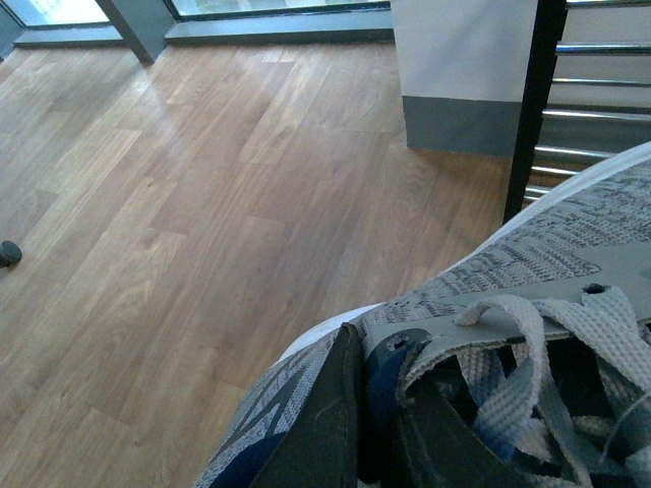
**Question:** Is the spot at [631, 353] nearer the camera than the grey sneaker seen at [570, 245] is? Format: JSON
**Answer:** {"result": true}

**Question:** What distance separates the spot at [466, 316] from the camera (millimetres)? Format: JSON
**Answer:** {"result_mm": 80}

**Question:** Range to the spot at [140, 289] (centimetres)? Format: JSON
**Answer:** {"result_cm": 77}

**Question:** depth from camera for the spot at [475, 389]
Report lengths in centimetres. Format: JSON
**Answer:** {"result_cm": 8}

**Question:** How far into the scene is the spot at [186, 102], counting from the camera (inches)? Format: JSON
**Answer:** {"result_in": 43}

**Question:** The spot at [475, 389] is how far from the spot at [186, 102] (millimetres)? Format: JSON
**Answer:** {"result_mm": 1175}

